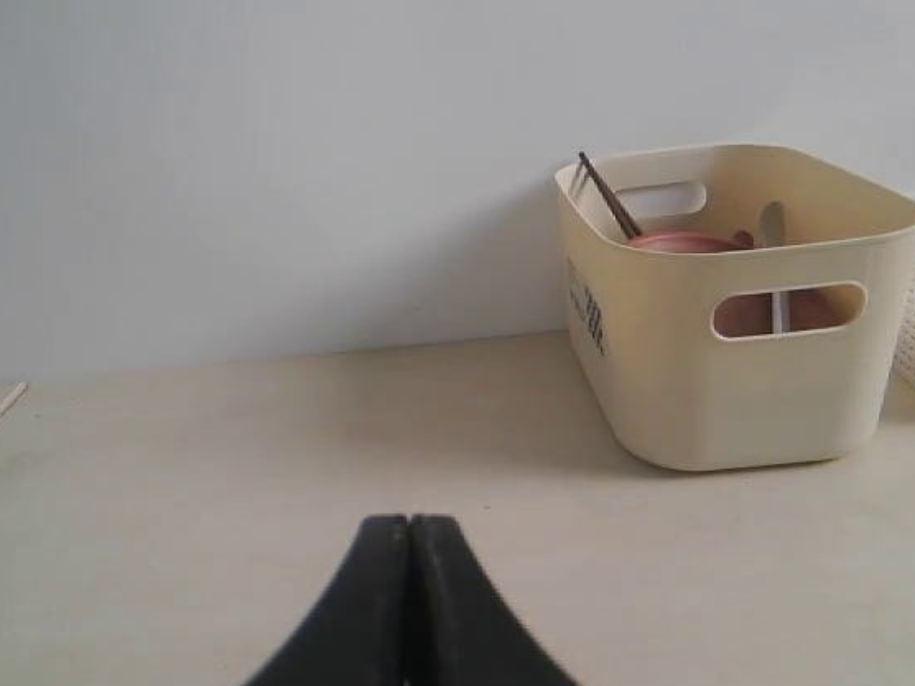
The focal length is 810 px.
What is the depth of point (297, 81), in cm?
57.2
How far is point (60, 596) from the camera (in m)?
0.45
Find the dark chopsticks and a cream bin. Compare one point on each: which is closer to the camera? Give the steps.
Dark chopsticks: pixel (608, 196), depth ≈ 57.8 cm
Cream bin: pixel (733, 352), depth ≈ 43.3 cm
Compare the depths: 43.3 < 57.8
Closer to the camera: cream bin
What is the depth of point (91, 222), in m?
0.62
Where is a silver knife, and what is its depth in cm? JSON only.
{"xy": [774, 224], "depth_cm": 58.1}
